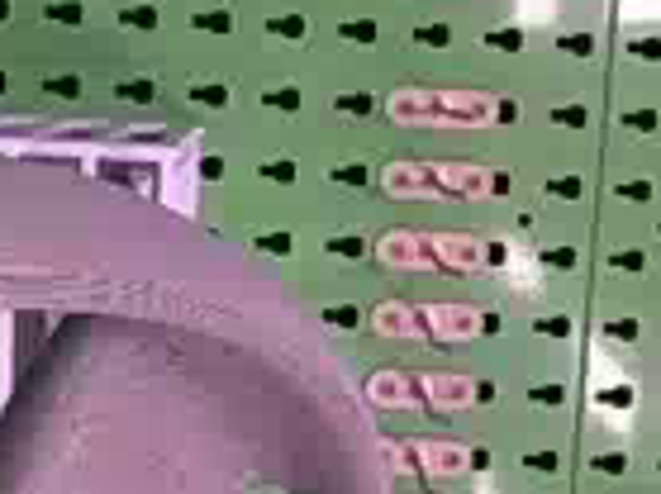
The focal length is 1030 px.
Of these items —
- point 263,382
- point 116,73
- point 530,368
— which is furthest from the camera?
point 530,368

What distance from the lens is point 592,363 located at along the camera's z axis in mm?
744

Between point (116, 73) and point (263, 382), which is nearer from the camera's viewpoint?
point (263, 382)

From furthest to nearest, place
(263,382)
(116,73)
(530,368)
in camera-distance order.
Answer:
(530,368)
(116,73)
(263,382)

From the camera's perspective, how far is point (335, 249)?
0.744 m

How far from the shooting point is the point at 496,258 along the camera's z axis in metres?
0.750

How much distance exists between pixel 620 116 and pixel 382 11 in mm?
181

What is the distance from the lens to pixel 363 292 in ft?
2.387

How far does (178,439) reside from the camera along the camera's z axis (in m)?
0.228

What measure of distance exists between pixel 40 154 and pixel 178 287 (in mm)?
402

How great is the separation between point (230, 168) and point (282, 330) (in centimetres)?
51.3

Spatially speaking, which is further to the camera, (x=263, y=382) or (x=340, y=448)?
(x=340, y=448)

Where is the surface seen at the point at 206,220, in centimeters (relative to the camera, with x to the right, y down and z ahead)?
(-8.5, -1.9, 71.3)

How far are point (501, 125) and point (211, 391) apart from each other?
0.517m

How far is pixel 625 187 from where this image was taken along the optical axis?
0.741 meters

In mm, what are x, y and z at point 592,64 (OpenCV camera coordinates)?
(181, -127, 700)

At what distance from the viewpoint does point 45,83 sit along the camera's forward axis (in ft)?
2.293

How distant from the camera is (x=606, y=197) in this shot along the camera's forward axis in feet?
2.361

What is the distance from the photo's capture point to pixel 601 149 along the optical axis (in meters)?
0.713

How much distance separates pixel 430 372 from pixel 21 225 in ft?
1.970

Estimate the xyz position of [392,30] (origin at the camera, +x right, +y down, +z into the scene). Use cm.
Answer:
(4.2, -14.8, 69.1)

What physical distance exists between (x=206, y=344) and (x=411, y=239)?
20.35 inches
